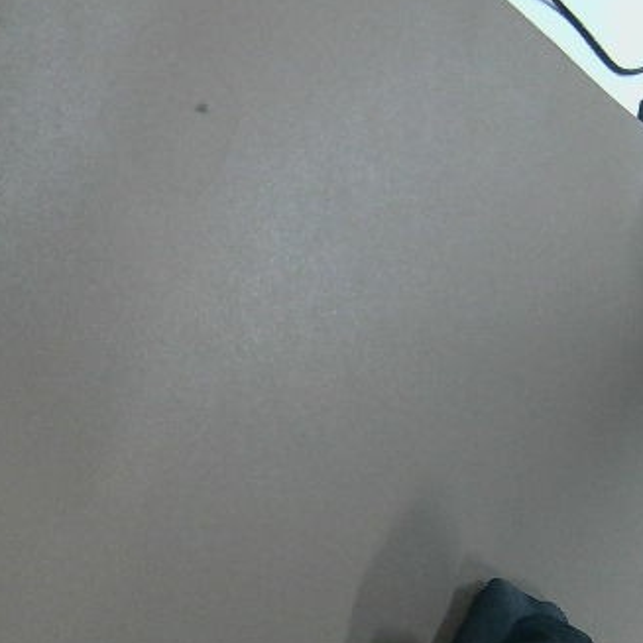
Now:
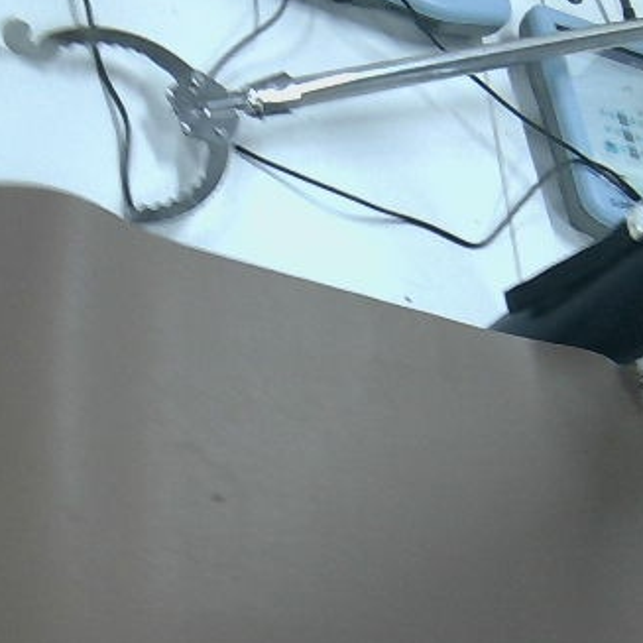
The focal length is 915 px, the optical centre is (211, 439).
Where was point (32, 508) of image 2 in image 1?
out of view
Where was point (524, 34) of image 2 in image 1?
out of view
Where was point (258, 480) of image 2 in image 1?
[268, 118]
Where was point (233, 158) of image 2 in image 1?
out of view
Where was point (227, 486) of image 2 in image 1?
[225, 103]
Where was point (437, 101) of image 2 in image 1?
out of view
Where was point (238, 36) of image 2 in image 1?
out of view
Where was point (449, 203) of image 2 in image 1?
[612, 5]
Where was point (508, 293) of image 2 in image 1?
out of view
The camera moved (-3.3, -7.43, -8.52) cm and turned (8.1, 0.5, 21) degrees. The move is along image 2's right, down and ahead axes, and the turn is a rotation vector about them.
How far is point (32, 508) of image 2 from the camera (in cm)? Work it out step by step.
Same point in image 1: out of view, so can't triangulate
Depth ≈ 32.9 cm
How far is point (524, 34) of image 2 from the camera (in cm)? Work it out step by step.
Same point in image 1: out of view, so can't triangulate
Depth ≈ 74.8 cm
